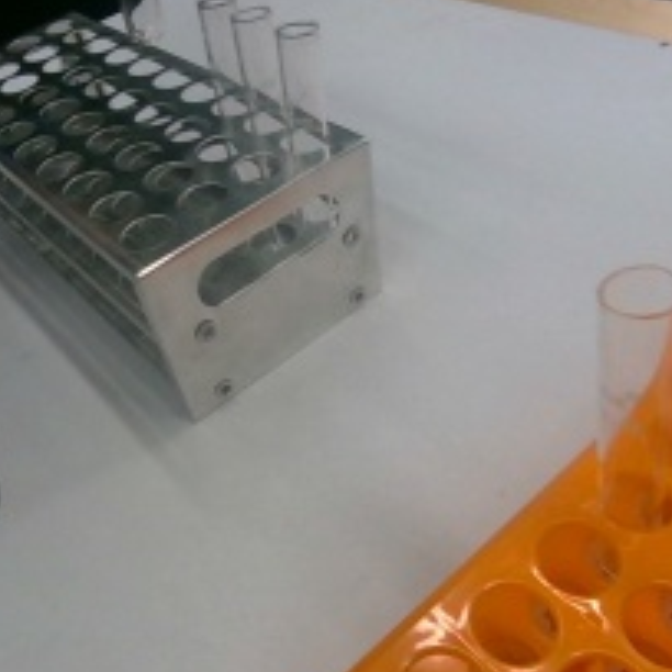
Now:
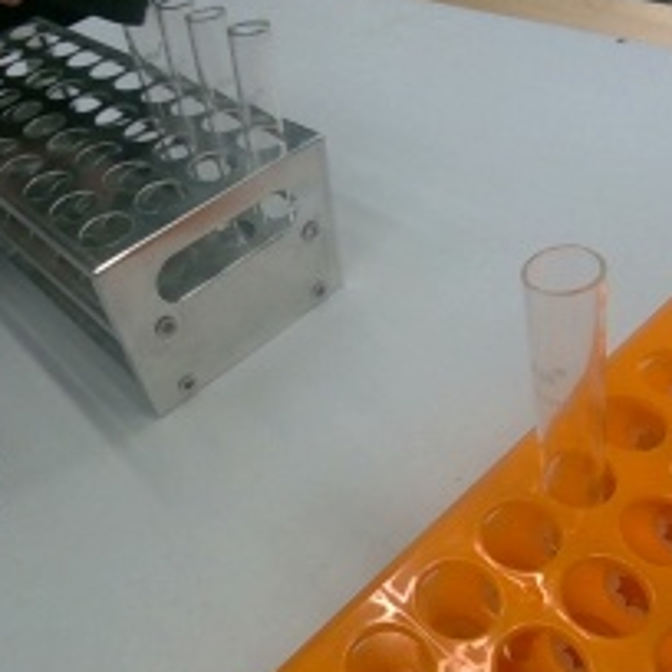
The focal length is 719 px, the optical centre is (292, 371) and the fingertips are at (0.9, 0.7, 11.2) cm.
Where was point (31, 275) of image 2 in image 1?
[65, 273]
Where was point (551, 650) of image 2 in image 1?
out of view
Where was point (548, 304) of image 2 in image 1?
[624, 327]
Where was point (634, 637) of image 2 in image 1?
out of view
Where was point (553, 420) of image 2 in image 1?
[615, 440]
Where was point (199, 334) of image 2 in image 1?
[237, 338]
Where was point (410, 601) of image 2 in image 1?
[465, 624]
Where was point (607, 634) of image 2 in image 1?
[670, 665]
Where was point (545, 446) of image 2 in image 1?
[604, 466]
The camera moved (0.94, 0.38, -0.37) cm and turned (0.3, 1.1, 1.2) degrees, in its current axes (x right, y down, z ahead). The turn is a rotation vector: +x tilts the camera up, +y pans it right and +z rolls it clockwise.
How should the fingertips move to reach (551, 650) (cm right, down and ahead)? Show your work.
Match in image 1: out of view, so can't triangulate
Depth by eye: about 15.3 cm
Right of the camera = (x - centre x) * depth / focal length = (551 - 292) * 15.3 / 719 = 5.5 cm
Down from the camera = (y - centre y) * depth / focal length = (650 - 371) * 15.3 / 719 = 5.9 cm
From the fingertips = (right, down, depth) - fingertips = (5.5, 5.9, 15.3) - (0.9, 0.7, 11.2) = (4.6, 5.2, 4.1) cm
Would closing now pinch that exact spot? no
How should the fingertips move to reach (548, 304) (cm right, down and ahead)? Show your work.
Match in image 1: (624, 327)
Lens distortion: small
Without the rotation = (624, 327) rotated by (-0.3, -1.1, -1.2) degrees = (606, 324)
Parallax in x = 606 - 548 = 58 px
Pixels from centre = 606 - 292 = 314 px
Depth = (focal length * move right - pixels from centre * move ahead) / parallax = (719 * 0.94 - 314 * (-0.37)) / 58 = (675.86 - (-116.18)) / 58 = 792.04 / 58 = 13.7 cm
Right of the camera = (x - centre x) * depth / focal length = (548 - 292) * 13.7 / 719 = 4.9 cm
Down from the camera = (y - centre y) * depth / focal length = (304 - 371) * 13.7 / 719 = -1.3 cm
From the fingertips = (right, down, depth) - fingertips = (4.9, -1.3, 13.7) - (0.9, 0.7, 11.2) = (4.0, -2.0, 2.5) cm
Would closing now pinch that exact spot? no
